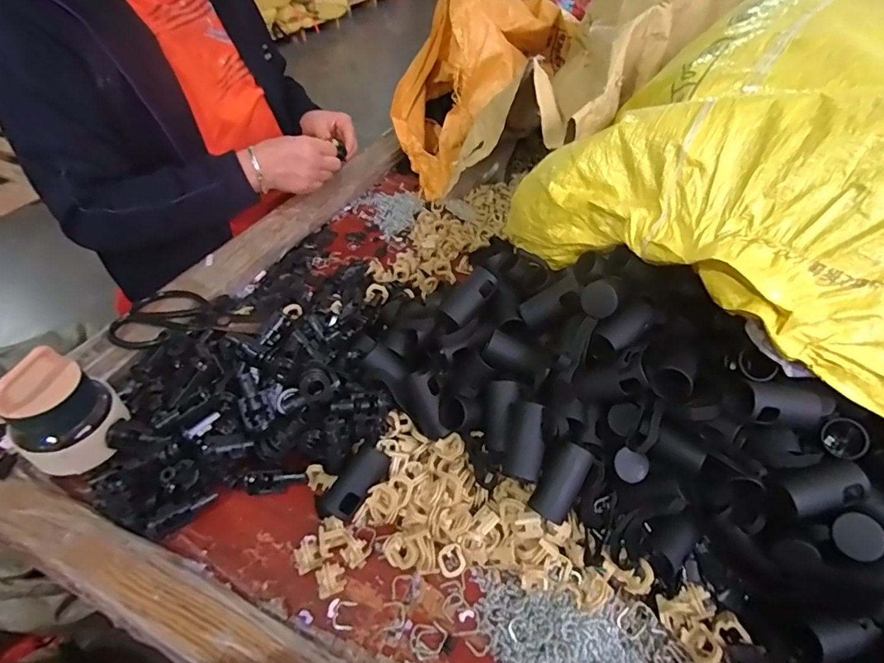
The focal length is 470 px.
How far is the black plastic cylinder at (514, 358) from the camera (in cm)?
43.7
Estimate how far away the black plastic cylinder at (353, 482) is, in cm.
41.7
